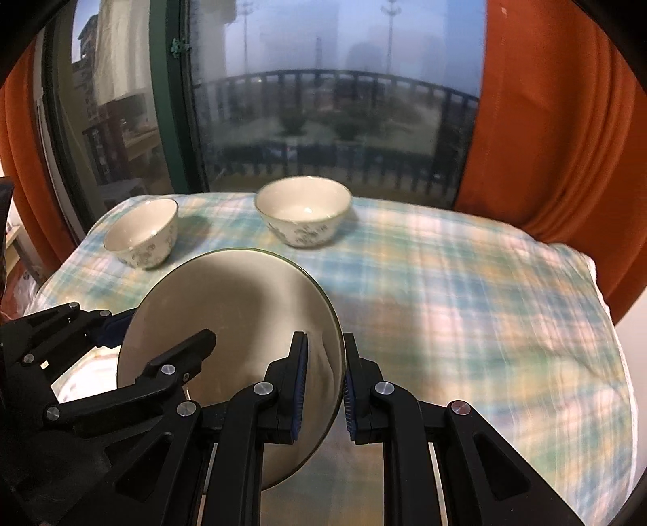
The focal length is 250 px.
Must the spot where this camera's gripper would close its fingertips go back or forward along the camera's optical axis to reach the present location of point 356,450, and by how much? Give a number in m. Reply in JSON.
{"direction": "forward", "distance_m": 0.038}

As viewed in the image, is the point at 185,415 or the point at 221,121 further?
the point at 221,121

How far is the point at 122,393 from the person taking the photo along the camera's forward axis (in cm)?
6.9

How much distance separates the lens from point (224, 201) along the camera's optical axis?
423 mm

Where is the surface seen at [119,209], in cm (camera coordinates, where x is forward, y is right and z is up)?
(43.5, -48.4, 16.2)

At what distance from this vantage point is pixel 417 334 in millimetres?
248

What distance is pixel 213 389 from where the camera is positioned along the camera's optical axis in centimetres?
13.8

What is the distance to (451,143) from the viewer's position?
464 mm

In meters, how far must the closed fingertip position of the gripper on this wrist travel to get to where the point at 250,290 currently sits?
0.051

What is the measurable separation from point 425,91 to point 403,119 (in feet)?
0.286

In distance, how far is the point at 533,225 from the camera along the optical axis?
1.126ft

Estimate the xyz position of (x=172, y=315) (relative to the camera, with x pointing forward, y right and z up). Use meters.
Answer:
(0.129, -0.089, -0.023)

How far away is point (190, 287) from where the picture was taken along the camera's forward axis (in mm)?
132

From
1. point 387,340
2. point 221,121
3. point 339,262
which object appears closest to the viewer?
point 387,340

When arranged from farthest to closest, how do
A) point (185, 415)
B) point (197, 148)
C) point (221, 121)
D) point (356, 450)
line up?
point (197, 148) → point (221, 121) → point (356, 450) → point (185, 415)

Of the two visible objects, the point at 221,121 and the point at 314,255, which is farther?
the point at 221,121

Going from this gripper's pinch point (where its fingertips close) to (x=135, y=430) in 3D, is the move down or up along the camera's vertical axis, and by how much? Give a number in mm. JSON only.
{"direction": "down", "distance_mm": 23}

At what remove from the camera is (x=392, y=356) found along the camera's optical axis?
0.231 metres

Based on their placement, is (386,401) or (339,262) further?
(339,262)

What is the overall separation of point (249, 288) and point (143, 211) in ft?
1.029

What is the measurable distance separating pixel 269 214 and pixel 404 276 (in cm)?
19.4

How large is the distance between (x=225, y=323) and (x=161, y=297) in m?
0.043

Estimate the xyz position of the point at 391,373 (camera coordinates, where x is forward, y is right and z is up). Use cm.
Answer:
(21.8, 6.6, -9.1)

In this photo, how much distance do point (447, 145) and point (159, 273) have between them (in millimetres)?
629

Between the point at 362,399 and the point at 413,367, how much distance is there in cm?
17.2

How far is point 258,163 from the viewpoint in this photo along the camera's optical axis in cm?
59.6

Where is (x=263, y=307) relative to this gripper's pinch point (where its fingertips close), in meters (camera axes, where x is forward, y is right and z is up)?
(0.008, -0.034, 0.020)
